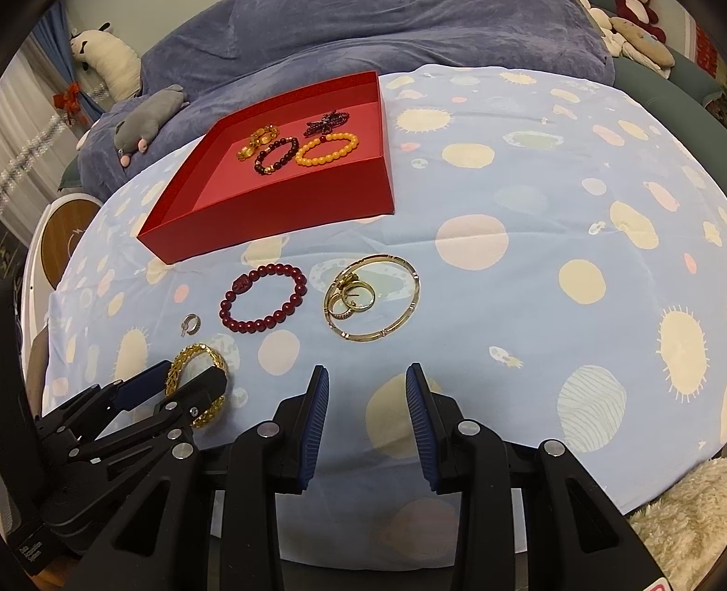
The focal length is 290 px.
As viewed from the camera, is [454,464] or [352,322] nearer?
[454,464]

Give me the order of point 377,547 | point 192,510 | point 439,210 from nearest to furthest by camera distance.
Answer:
point 192,510
point 377,547
point 439,210

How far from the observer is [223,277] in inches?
8.65

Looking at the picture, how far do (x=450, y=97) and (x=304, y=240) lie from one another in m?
0.282

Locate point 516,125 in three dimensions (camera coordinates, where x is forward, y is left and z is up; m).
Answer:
(0.242, -0.165, 0.185)

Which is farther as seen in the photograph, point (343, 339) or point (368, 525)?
point (343, 339)

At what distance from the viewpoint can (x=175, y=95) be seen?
0.906 metres

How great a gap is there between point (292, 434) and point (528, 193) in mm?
223

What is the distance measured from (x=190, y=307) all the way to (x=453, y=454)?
0.228 m

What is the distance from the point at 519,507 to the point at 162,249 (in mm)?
340

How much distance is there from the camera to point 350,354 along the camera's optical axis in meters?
0.162

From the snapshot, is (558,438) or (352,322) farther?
(352,322)

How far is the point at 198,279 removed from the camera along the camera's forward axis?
8.99 inches

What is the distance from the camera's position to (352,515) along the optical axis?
0.115 m

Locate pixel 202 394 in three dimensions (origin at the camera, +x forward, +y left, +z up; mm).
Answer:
(136, 89, -54)

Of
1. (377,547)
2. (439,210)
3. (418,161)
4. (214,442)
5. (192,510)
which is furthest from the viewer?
(418,161)

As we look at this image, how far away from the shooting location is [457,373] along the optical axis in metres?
0.142

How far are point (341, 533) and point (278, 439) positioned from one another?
8.9 cm

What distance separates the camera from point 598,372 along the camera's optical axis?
4.62 inches

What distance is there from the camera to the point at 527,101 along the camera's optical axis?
0.271 meters

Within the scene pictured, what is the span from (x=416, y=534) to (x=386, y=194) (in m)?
0.205

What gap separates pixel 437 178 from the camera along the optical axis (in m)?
0.219

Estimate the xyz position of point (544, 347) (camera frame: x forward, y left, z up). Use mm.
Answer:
(135, -99, -28)
